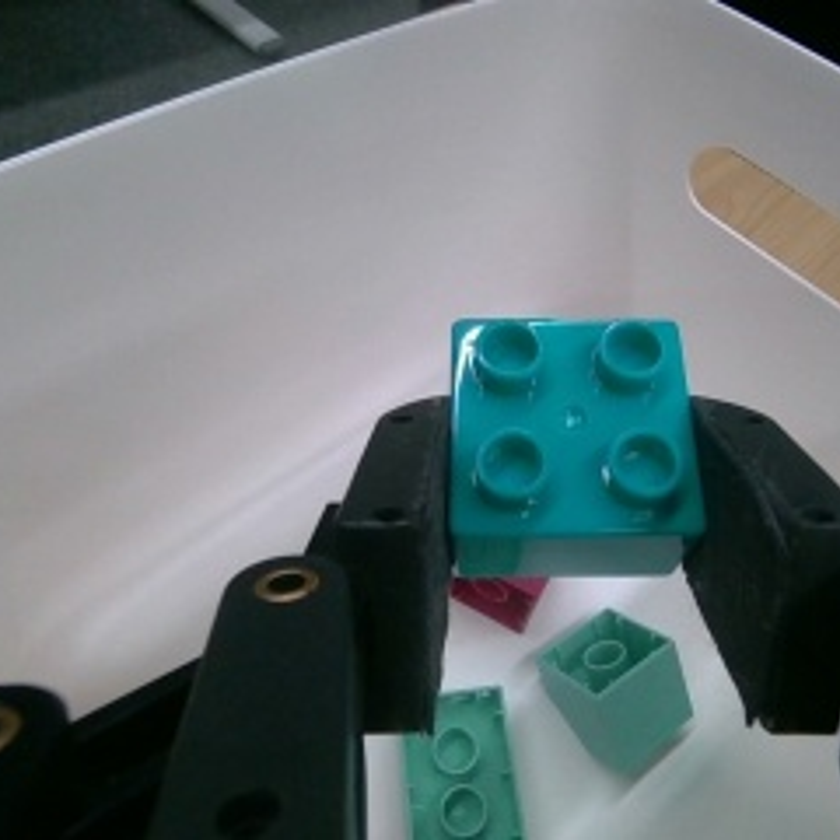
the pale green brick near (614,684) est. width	40 millimetres
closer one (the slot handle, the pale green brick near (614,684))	The pale green brick
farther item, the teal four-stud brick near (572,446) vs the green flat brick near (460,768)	The green flat brick
